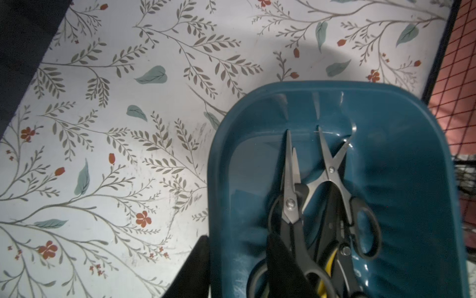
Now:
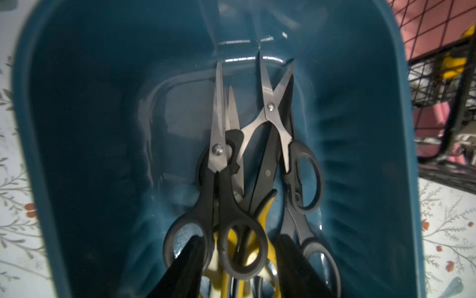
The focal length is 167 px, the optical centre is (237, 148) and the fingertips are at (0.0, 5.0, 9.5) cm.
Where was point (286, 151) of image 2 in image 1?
[348, 207]
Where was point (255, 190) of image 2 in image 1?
[321, 240]
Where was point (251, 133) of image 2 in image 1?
[314, 188]
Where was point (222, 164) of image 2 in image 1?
[295, 217]
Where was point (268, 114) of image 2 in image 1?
[330, 175]
